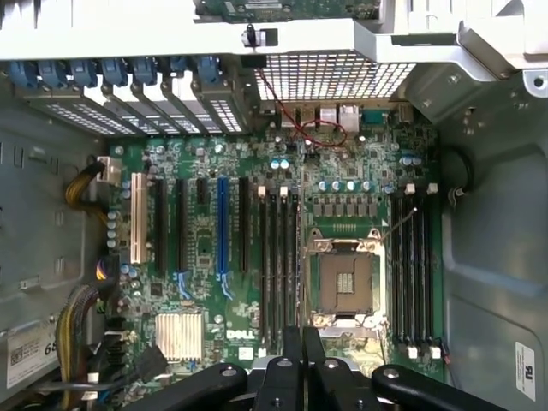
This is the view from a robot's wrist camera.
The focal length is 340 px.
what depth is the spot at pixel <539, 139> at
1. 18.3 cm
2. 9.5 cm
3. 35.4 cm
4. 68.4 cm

1.

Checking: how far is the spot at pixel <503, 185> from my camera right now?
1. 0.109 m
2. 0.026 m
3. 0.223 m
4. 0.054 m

3.

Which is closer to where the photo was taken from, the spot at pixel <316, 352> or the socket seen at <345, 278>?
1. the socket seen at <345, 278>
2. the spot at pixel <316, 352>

2.

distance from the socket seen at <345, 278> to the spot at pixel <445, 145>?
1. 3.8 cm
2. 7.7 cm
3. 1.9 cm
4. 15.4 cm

4.

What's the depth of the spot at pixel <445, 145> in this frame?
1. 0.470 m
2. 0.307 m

2.

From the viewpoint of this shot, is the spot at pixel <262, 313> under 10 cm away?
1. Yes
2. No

2.

